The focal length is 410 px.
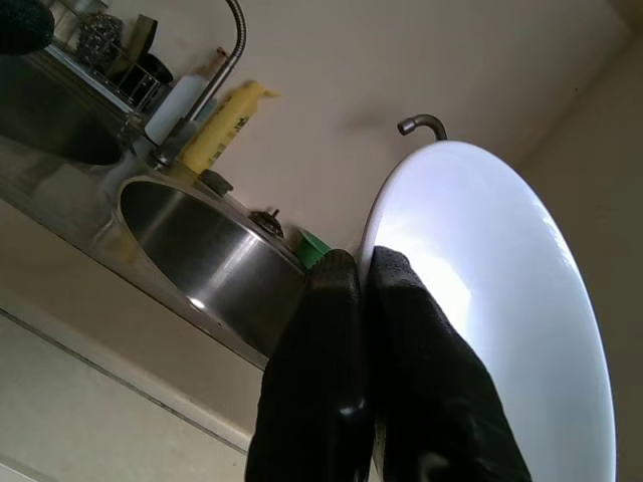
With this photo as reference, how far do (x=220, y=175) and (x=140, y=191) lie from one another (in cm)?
25.3

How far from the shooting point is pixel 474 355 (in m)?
0.064

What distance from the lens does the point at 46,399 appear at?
19.6 centimetres

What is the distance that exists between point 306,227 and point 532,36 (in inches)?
24.54

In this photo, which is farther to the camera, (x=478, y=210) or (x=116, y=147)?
(x=116, y=147)

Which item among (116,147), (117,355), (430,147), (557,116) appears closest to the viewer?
(430,147)

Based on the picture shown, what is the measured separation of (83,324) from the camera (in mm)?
201

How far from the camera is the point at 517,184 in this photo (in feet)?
0.547

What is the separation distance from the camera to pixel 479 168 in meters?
0.154

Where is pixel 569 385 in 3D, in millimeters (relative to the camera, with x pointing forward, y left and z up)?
(172, -107, -64)

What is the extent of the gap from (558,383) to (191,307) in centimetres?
23.3

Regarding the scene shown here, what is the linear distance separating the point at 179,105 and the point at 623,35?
0.930m

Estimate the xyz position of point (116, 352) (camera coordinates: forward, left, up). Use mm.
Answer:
(201, 101, -58)

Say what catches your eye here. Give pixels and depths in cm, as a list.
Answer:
- plate (503, 292): 17.8 cm

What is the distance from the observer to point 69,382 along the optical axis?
7.69 inches

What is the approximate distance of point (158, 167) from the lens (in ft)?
1.956

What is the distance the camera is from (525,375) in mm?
176

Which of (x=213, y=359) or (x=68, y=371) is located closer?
(x=68, y=371)
